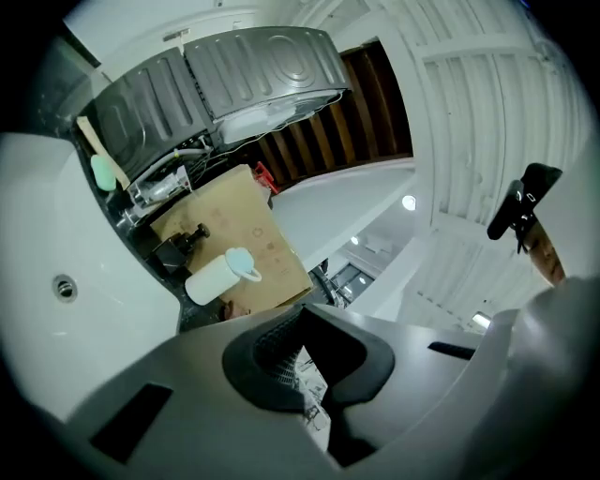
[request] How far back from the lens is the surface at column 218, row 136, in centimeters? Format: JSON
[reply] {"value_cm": 56.3}
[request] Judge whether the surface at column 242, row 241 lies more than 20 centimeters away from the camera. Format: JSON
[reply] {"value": true}
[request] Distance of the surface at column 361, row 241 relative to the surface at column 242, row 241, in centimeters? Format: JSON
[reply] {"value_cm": 562.9}
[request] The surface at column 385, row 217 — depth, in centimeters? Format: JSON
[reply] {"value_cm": 420.3}
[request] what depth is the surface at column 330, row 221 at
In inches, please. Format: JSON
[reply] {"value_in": 42.9}
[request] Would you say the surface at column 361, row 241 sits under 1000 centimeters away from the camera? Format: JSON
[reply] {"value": true}
